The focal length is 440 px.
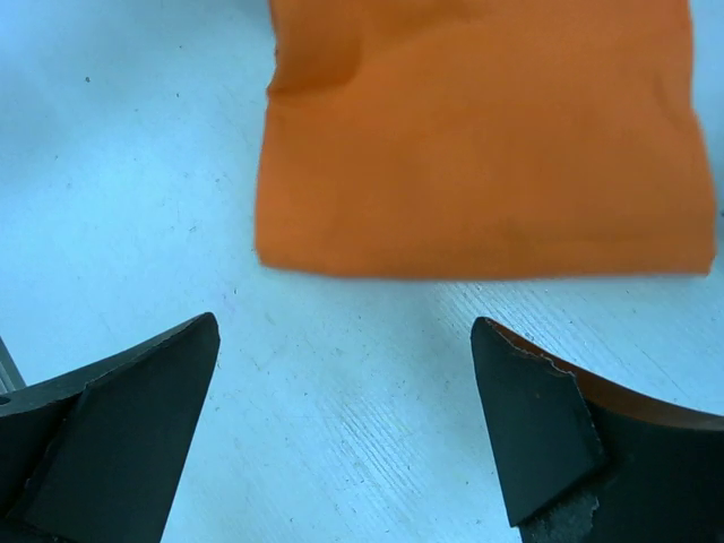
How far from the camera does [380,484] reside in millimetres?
295

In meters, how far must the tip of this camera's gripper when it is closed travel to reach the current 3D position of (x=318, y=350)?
0.176

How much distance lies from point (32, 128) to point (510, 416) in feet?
1.669

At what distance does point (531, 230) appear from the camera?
0.285 meters

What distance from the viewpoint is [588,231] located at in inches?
10.94

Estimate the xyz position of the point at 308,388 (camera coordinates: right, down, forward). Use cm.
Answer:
(-3.9, 7.9, 31.8)

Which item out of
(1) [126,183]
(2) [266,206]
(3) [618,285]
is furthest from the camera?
(1) [126,183]

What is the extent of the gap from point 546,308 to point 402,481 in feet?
0.487

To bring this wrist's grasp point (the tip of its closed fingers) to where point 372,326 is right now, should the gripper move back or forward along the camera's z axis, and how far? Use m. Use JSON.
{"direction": "forward", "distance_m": 0.164}

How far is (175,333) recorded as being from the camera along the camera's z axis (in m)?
0.121

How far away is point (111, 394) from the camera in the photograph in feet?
0.283

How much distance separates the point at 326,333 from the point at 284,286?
48 mm

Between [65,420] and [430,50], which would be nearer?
[65,420]

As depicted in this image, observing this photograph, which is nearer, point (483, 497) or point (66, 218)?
point (483, 497)

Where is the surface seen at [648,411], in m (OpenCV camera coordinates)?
(0.048, 0.022, 0.073)

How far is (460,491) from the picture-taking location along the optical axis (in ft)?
0.927

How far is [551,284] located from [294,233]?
0.180 metres

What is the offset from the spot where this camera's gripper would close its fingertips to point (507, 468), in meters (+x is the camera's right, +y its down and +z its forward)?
(0.044, 0.033, -0.034)

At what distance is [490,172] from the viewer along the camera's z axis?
294 mm

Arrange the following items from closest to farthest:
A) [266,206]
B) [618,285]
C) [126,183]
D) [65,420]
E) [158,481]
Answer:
[65,420] → [158,481] → [618,285] → [266,206] → [126,183]

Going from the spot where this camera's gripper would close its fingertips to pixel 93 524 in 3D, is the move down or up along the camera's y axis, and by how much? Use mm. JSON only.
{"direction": "down", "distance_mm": 30}

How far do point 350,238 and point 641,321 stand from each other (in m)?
0.194

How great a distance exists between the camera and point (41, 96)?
429 mm

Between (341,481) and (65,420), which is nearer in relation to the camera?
(65,420)

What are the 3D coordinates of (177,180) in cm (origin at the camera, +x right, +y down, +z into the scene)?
(-15.7, -8.3, 37.4)

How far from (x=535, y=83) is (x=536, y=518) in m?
0.283

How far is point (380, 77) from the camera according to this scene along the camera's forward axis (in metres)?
0.323
